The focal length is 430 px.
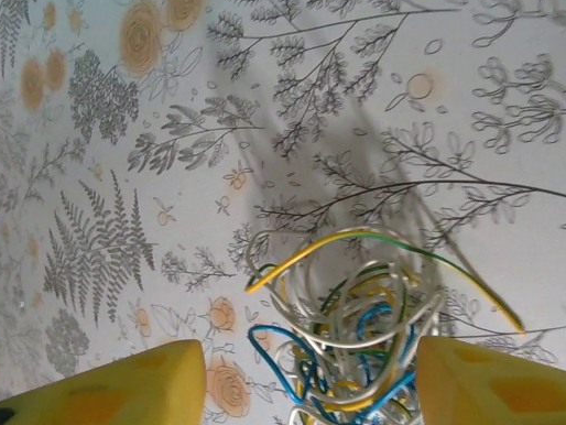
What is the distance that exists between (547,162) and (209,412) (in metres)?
0.204

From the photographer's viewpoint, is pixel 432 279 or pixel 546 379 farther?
pixel 432 279

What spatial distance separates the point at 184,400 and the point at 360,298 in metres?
0.089

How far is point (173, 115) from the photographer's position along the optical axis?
0.763 ft

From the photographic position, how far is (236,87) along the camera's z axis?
20.1 cm

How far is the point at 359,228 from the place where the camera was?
6.44 inches

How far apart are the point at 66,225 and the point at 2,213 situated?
0.122 meters

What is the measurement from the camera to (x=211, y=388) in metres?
0.232

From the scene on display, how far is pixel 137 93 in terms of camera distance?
0.827 ft

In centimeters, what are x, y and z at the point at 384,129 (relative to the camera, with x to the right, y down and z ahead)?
(3.8, -3.1, 15.6)

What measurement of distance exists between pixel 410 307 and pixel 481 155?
59 millimetres

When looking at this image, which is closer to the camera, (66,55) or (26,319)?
(66,55)

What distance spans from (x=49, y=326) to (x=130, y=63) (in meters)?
0.229

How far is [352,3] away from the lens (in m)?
0.159

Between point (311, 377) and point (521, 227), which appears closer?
point (521, 227)

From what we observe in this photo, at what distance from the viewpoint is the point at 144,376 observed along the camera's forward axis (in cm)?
7.6

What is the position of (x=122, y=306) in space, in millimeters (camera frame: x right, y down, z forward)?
(-102, 60, 282)

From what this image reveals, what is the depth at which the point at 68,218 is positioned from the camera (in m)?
0.319

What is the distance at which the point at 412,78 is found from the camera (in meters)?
0.147

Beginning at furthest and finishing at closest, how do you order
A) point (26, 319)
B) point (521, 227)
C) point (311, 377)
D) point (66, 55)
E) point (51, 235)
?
point (26, 319) > point (51, 235) > point (66, 55) > point (311, 377) > point (521, 227)

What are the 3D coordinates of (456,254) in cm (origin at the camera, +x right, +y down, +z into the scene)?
(5.9, 1.4, 14.4)

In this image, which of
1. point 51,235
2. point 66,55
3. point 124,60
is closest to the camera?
point 124,60

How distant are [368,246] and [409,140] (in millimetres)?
43
